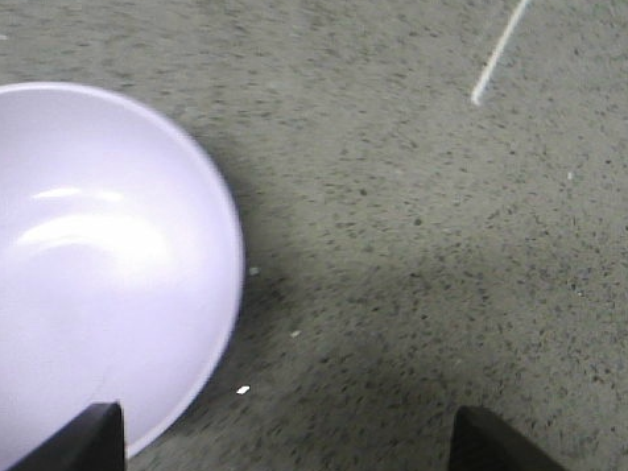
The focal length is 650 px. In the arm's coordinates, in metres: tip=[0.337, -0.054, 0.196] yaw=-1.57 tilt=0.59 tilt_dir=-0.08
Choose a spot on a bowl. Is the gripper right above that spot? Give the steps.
Bowl: pixel (57, 243)
Where the gripper would land: (266, 441)
Offset right in the picture ≈ -0.084 m
Offset up in the picture ≈ 0.076 m
Picture right, in the arm's axes = (cos(yaw), sin(yaw)) = (cos(-1.57), sin(-1.57)) = (0.001, -1.000)
Picture up, in the arm's axes = (-sin(yaw), cos(yaw)) = (1.000, 0.001)
Move = offset right × picture right + offset up × picture up = -0.084 × (0.001, -1.000) + 0.076 × (1.000, 0.001) = (0.076, 0.084) m
Goal = tip + move = (0.337, -0.054) + (0.076, 0.084) = (0.413, 0.030) m
Distance to move = √(0.076² + 0.084²) = 0.113 m
Lined up (within 0.02 m)? 0.113 ≥ 0.02, so no
